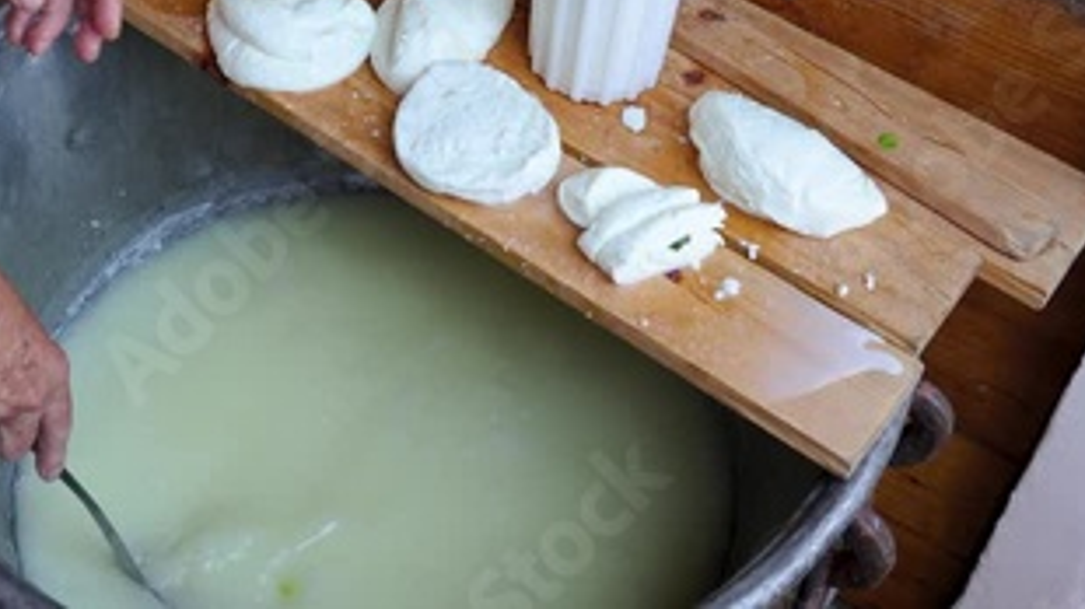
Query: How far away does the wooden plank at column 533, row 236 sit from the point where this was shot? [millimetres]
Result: 1355 mm
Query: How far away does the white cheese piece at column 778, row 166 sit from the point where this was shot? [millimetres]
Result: 1334 mm
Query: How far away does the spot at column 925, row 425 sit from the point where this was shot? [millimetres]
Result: 1338 mm
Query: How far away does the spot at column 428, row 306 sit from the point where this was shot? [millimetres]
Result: 1709 mm
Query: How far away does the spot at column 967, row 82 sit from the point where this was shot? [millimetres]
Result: 1483 mm
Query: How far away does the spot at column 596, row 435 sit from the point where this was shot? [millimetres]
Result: 1598 mm
